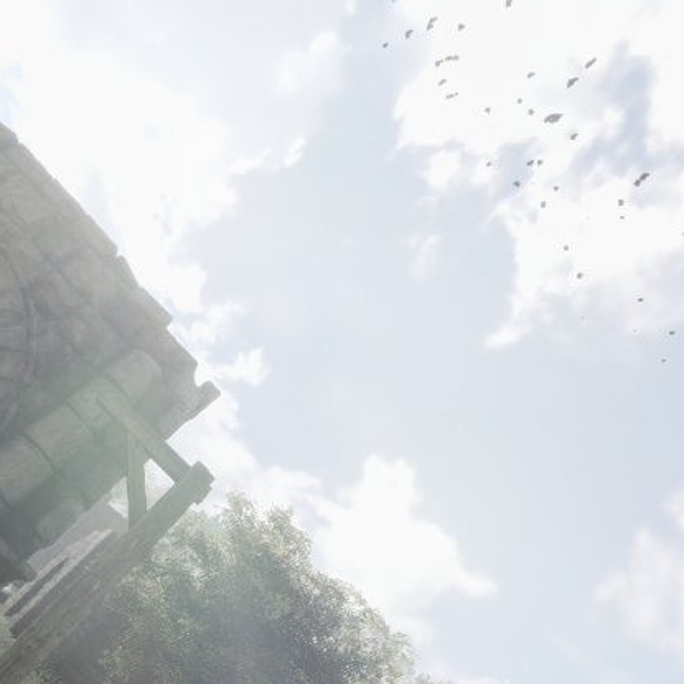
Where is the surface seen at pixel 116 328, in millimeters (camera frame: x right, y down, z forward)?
(-3383, -182, 7631)

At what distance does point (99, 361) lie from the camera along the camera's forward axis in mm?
7356

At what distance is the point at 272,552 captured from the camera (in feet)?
48.6

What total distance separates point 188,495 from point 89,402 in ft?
7.75

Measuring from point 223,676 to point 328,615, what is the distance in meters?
3.49

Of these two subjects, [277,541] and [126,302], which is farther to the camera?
[277,541]

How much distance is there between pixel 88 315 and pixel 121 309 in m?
0.48

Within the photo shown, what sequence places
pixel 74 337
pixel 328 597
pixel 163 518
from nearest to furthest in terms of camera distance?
pixel 163 518, pixel 74 337, pixel 328 597

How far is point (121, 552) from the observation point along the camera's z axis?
4937mm

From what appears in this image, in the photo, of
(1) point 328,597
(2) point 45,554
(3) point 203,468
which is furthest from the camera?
(2) point 45,554

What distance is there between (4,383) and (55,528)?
6.52 ft

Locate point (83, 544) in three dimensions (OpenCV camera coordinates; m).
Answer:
(-14.74, 11.48, 28.63)

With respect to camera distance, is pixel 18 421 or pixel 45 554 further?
pixel 45 554

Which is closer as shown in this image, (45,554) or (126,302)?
(126,302)

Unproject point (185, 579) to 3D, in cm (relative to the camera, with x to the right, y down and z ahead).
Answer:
(-519, 776, 1669)

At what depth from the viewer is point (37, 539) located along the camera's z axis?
6.26m

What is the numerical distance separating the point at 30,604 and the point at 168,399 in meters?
23.0

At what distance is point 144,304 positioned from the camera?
313 inches

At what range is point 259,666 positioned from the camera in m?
14.3

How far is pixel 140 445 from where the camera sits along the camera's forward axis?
5460mm

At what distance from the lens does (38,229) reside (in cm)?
755

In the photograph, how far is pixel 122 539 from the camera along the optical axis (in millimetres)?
4986

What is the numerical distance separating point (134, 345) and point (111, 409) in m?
2.43
